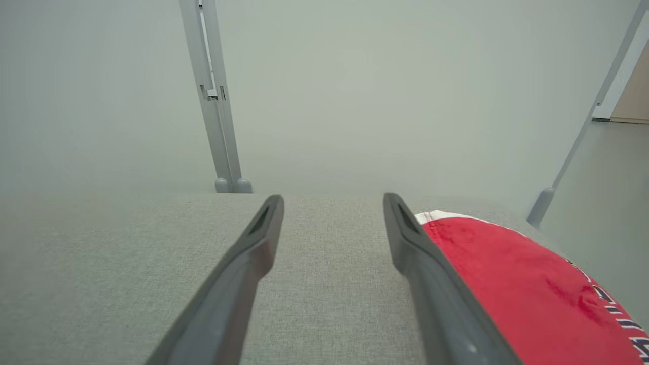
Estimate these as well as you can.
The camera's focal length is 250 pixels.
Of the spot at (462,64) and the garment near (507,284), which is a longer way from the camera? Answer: The spot at (462,64).
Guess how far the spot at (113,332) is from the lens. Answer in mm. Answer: 216 millimeters.
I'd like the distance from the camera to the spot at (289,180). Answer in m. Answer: 0.747 meters.
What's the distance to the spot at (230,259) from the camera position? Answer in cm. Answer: 7.7 centimeters.
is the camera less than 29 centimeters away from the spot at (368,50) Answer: No.
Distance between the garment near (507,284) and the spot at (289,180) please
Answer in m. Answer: 0.607 meters.
